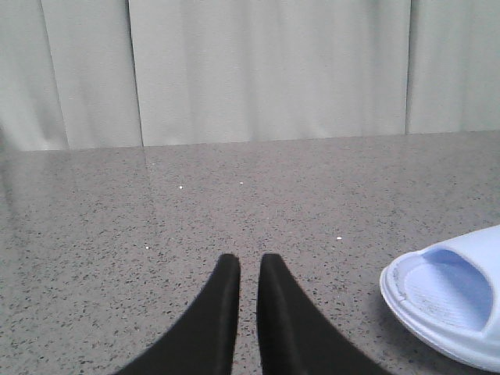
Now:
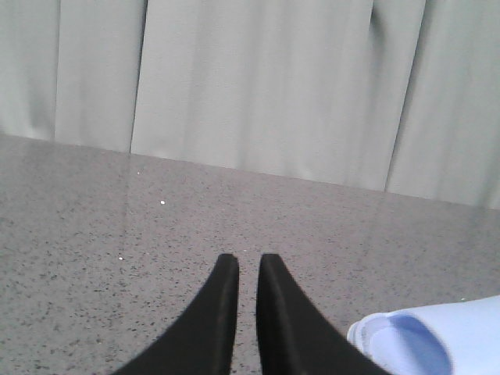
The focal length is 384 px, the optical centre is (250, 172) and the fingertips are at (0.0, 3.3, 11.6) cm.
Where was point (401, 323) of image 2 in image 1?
[435, 257]
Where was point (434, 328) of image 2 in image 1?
[471, 258]
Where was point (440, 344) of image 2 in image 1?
[480, 272]
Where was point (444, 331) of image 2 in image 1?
[481, 258]
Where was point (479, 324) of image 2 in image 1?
out of view
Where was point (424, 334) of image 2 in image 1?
[462, 265]
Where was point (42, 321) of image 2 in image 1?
[80, 319]
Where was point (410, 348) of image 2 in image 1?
[449, 281]
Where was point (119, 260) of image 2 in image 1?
[146, 249]
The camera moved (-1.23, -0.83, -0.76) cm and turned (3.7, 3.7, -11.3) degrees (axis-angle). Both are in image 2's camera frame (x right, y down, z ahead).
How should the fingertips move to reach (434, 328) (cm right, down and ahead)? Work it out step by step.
Match in image 1: (471, 258)
Lens distortion: small
With the camera's turn undone = (471, 258) rotated by (-3.7, -3.7, 11.3) degrees = (420, 320)
Parallax in x = 420 - 434 = -14 px
Pixels from centre = 420 - 250 = 170 px
Depth = (focal length * move right - pixels from centre * move ahead) / parallax = (384 * (-1.23) - 170 * (-0.76)) / (-14) = (-472.32 - (-129.2)) / (-14) = -343.12 / (-14) = 24.5 cm
Right of the camera = (x - centre x) * depth / focal length = (434 - 250) * 24.5 / 384 = 11.7 cm
Down from the camera = (y - centre y) * depth / focal length = (328 - 172) * 24.5 / 384 = 10.0 cm
From the fingertips = (right, down, depth) - fingertips = (11.7, 10.0, 24.5) - (0.0, 3.3, 11.6) = (11.7, 6.7, 12.9) cm
Would closing now pinch that exact spot? no
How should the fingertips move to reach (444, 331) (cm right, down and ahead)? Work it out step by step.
Match in image 1: (481, 258)
Lens distortion: small
With the camera's turn undone = (481, 258) rotated by (-3.7, -3.7, 11.3) degrees = (430, 322)
Parallax in x = 430 - 444 = -14 px
Pixels from centre = 430 - 250 = 180 px
Depth = (focal length * move right - pixels from centre * move ahead) / parallax = (384 * (-1.23) - 180 * (-0.76)) / (-14) = (-472.32 - (-136.8)) / (-14) = -335.52 / (-14) = 24.0 cm
Right of the camera ~ 11.9 cm
Down from the camera ~ 9.8 cm
From the fingertips = (right, down, depth) - fingertips = (11.9, 9.8, 24.0) - (0.0, 3.3, 11.6) = (11.9, 6.5, 12.4) cm
Would closing now pinch that exact spot? no
